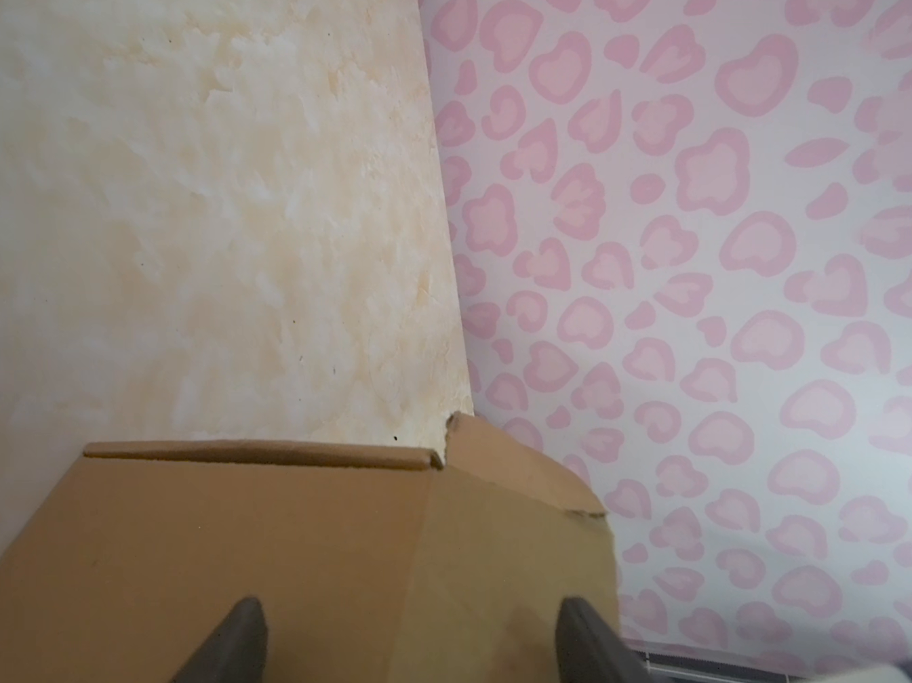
**Forward distance along the gripper's axis, fingertips to the cardboard at 410,566? Measure in m.**
0.006

**I'd like to know the vertical offset, gripper frame, from my fingers' line to the cardboard at 410,566. Measure in m.**
0.010 up

**how far sideways is the cardboard at 410,566 from the tool tip
Measure in m.**
0.001 to the right

